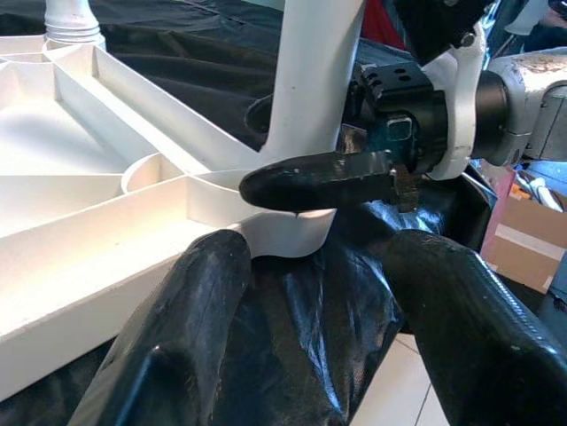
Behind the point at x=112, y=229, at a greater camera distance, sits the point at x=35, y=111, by 11.3 cm.
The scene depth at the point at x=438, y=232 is 25.0 cm.
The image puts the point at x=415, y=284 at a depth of 8.4 cm.
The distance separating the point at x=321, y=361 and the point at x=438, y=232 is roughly 13.9 cm.
